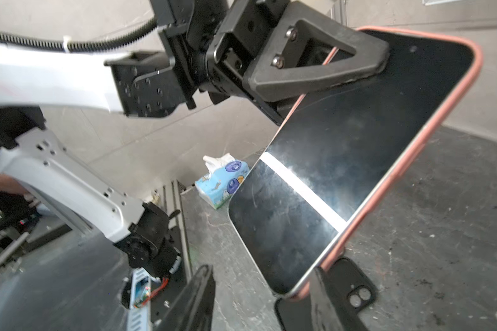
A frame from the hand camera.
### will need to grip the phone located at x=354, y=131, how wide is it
3 inches

